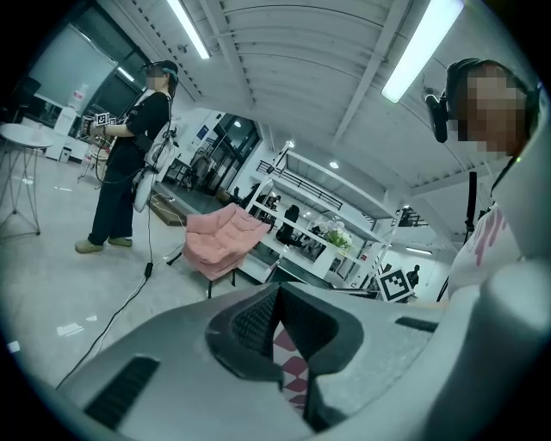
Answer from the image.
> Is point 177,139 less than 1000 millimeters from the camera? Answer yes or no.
no
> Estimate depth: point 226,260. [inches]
40.7 inches
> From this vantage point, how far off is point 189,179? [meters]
3.966 meters
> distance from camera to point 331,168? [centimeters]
658.3 centimeters
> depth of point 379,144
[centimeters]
169.6 centimeters
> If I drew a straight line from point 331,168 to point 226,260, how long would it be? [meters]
7.259 meters
